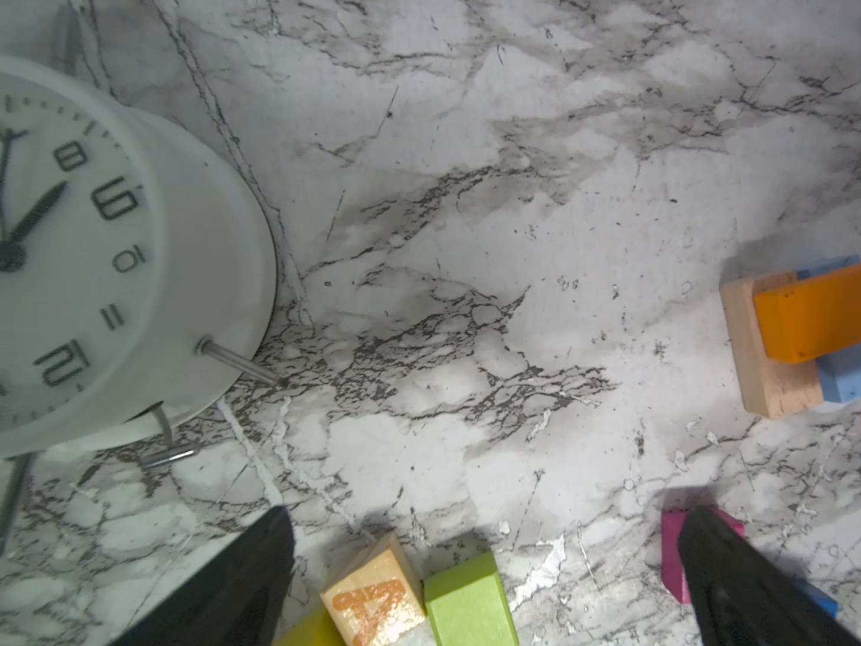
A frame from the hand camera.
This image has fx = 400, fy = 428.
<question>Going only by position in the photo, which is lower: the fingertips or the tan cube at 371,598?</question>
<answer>The tan cube at 371,598</answer>
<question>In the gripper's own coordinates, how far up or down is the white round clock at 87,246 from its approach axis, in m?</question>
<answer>0.050 up</answer>
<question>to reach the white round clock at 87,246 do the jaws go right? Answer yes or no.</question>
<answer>No</answer>
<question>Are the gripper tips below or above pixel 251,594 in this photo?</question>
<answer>Above</answer>
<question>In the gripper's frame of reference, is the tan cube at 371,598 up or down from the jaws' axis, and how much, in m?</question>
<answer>0.072 down</answer>
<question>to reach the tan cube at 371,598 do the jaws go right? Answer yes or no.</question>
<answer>No</answer>
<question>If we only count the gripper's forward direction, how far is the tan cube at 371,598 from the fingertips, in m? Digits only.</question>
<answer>0.026</answer>
